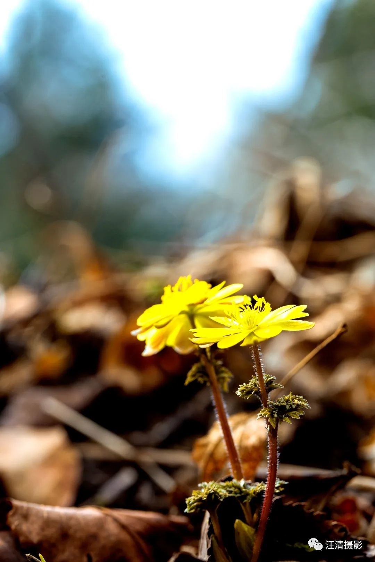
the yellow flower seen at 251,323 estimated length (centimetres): 3.3
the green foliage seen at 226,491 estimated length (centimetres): 3.1
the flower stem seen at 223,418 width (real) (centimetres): 0.3
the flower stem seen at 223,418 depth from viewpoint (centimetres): 20.2
